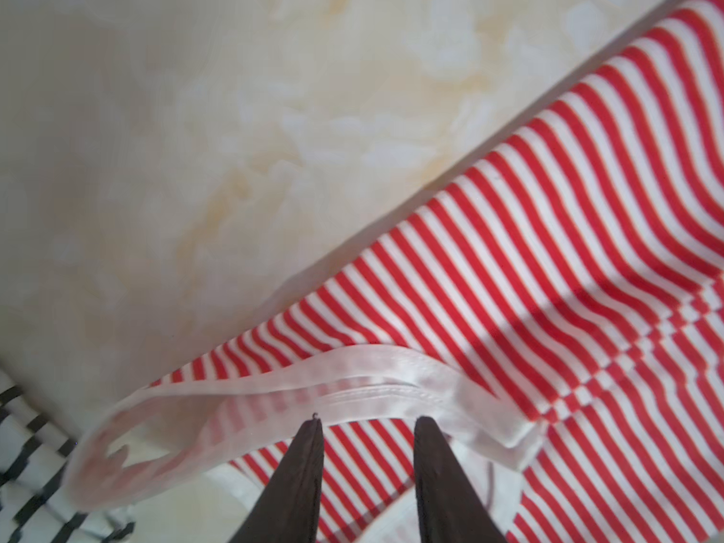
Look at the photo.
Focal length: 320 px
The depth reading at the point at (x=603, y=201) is 125 mm.
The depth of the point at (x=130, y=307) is 149 mm.
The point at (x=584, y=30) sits 116 mm from the camera.
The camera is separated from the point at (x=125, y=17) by 123 mm.
